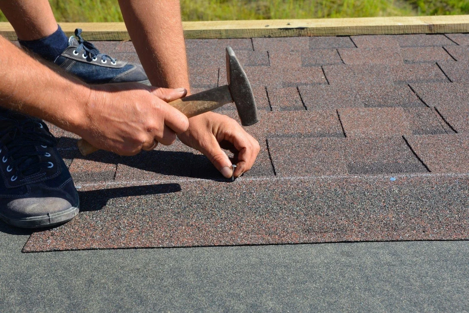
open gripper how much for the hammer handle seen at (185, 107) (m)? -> Maybe 0.030m.
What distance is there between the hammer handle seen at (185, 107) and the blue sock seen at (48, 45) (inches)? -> 18.3in or so.
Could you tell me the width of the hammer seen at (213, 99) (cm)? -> About 12.0cm.
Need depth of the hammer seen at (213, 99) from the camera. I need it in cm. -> Roughly 103.8cm.
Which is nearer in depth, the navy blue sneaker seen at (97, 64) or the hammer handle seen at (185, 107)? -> The closer one is the hammer handle.
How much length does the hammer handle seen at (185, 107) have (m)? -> That's around 0.246m.
